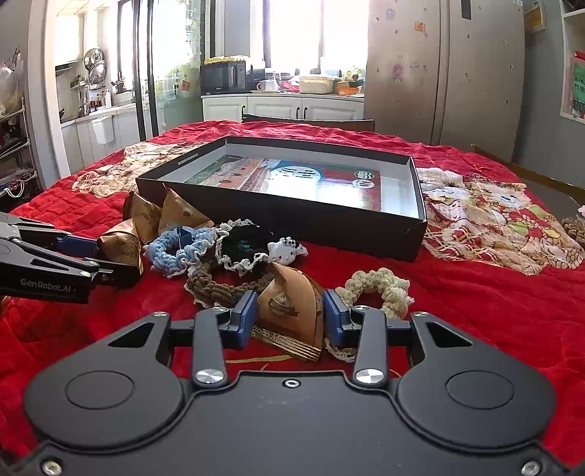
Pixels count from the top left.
the spot at pixel (x=238, y=40) depth estimate - 6.7 feet
the spot at pixel (x=189, y=97) vs the spot at pixel (x=143, y=73) farther - the spot at pixel (x=189, y=97)
depth to the spot at pixel (x=259, y=77) - 6.6 feet
closer to viewer the spot at pixel (x=357, y=115) vs the spot at pixel (x=386, y=22) - the spot at pixel (x=386, y=22)
